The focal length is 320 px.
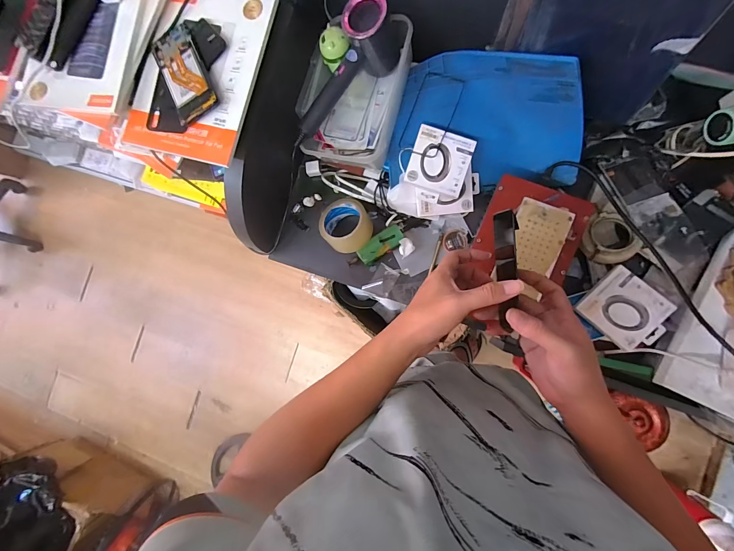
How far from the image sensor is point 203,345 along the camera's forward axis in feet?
5.137

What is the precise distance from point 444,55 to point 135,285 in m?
1.723

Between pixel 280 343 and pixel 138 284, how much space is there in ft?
2.619

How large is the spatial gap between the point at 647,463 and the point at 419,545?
0.287 meters

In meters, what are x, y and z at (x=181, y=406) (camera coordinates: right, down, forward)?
(-0.896, 0.633, 1.556)

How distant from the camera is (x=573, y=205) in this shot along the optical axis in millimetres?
549

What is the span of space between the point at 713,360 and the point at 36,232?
2.563m

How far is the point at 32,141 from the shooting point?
146.8 cm

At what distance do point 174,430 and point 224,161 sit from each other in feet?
5.157

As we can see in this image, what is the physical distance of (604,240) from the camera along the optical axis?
1.930 ft

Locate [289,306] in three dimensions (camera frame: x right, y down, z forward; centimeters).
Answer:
(-36.2, 14.3, 150.3)

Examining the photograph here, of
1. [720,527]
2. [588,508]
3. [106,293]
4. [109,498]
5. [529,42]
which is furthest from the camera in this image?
[106,293]

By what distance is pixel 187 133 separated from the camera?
495mm

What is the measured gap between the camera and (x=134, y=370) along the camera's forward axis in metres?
1.616

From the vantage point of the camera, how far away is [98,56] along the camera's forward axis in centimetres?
50.6

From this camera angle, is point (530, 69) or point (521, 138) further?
point (521, 138)

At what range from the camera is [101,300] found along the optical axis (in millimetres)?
1620

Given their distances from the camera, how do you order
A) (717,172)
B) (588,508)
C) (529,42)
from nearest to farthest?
(588,508) → (529,42) → (717,172)

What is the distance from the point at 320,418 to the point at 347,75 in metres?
0.536

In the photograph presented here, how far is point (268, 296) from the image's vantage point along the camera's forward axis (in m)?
1.502

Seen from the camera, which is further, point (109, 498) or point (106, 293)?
point (106, 293)

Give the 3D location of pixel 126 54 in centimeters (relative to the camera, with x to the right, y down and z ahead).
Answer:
(-36.7, -33.8, 49.3)

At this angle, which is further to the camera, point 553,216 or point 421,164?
point 421,164
